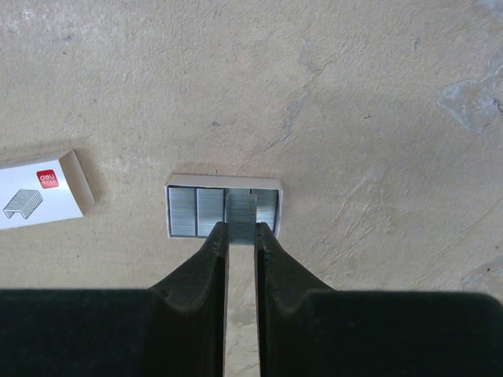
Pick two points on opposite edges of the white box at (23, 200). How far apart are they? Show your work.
True size ≈ 3.2 cm
Endpoints: (16, 160), (28, 224)
Size in pixels = sqrt((28 - 16)^2 + (224 - 160)^2) = 65 px
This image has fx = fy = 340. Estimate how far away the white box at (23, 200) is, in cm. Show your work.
Depth = focal length * true size / size in pixels = 340 * 3.2 / 65 = 16.7 cm
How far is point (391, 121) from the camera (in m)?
0.16
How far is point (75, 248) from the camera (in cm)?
19.0
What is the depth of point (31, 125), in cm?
15.9
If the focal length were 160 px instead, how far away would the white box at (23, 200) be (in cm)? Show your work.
Depth = focal length * true size / size in pixels = 160 * 3.2 / 65 = 7.9 cm
